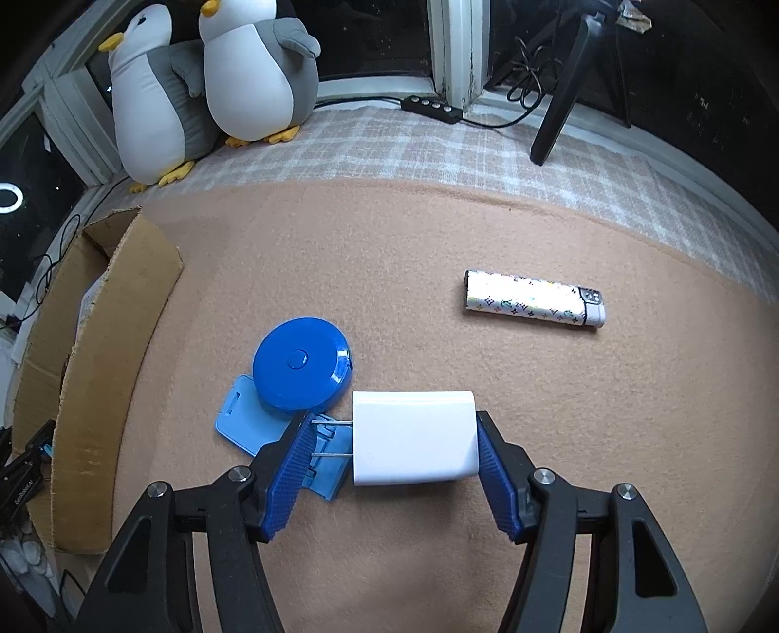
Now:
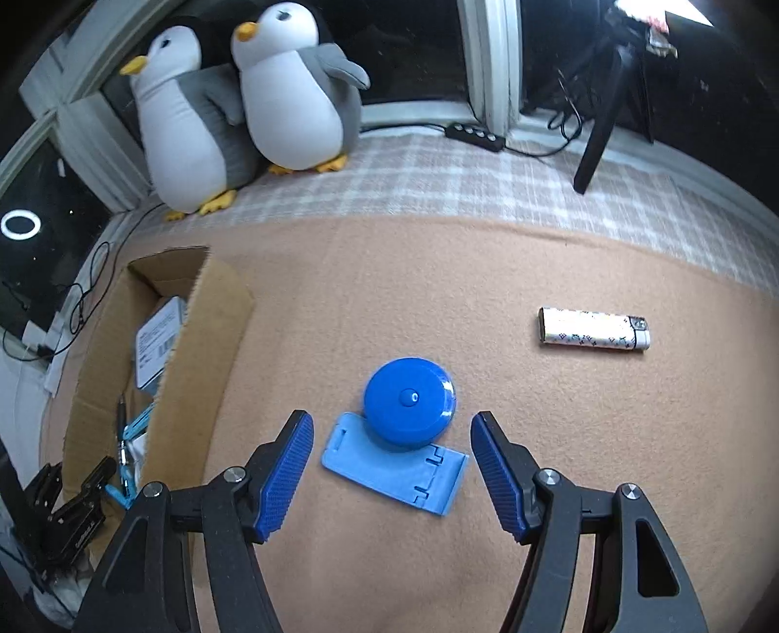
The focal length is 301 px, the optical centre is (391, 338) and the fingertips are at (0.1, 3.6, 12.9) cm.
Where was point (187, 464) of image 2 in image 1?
[105, 423]
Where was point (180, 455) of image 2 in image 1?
[98, 412]
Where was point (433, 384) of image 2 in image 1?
[326, 347]
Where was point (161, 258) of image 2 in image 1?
[107, 223]
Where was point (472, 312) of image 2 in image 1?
[387, 274]
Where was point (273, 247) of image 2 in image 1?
[210, 212]
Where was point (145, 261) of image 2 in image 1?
[95, 227]
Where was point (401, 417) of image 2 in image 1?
[288, 380]
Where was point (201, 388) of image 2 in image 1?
[120, 347]
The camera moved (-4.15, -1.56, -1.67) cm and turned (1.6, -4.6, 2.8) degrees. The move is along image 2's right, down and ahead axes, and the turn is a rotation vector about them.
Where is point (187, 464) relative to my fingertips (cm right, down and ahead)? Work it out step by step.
Match in image 1: (105, 423)
Lens distortion: too large to triangulate
Depth ≈ 15.3 cm
Right of the camera ≈ -13.6 cm
Down from the camera ≈ 8.4 cm
From the fingertips = (right, down, depth) − fingertips = (-13.6, 8.4, 15.3) − (0.1, 3.6, 12.9) = (-13.7, 4.8, 2.4) cm
Between the fingers? no
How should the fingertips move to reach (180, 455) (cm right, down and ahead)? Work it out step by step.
Match in image 1: (98, 412)
Lens distortion: too large to triangulate
Depth ≈ 14.7 cm
Right of the camera ≈ -13.5 cm
Down from the camera ≈ 7.5 cm
From the fingertips = (right, down, depth) − fingertips = (-13.5, 7.5, 14.7) − (0.1, 3.6, 12.9) = (-13.6, 3.9, 1.8) cm
Between the fingers? no
